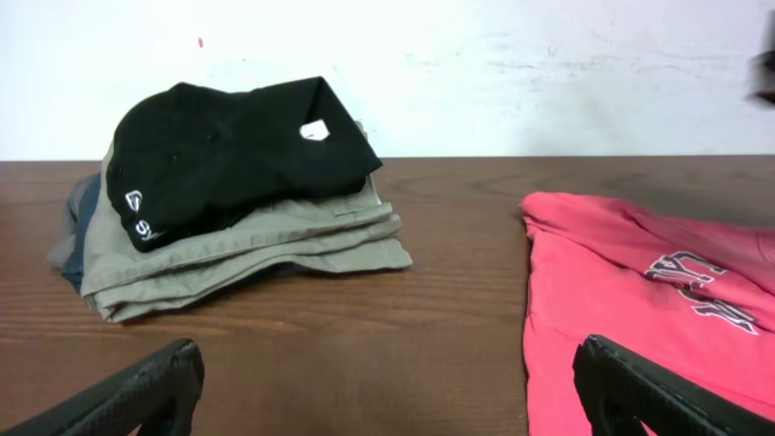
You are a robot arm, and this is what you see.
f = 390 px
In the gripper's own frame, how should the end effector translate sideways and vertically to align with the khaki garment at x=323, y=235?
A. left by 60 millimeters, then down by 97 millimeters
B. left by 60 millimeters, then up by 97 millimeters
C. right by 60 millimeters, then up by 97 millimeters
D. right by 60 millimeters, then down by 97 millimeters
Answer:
A. left by 60 millimeters, then down by 97 millimeters
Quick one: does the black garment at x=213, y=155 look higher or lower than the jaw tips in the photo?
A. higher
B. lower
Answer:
A. higher
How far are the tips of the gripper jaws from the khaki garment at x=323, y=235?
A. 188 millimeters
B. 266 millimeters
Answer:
B. 266 millimeters
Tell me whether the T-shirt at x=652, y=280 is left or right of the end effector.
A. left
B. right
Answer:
B. right
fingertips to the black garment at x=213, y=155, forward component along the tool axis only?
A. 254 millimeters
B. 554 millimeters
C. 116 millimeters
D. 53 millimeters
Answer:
A. 254 millimeters
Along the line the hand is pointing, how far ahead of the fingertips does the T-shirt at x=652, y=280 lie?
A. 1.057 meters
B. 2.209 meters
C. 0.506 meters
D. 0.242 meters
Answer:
D. 0.242 meters
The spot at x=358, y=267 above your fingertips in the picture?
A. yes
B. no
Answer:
A. yes
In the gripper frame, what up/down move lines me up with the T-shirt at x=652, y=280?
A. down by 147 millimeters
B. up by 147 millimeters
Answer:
A. down by 147 millimeters
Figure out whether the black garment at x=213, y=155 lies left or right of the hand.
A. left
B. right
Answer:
A. left
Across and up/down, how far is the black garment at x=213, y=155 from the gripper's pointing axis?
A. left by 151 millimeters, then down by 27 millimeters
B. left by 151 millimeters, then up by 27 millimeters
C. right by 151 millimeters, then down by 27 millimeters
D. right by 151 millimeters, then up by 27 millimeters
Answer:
A. left by 151 millimeters, then down by 27 millimeters
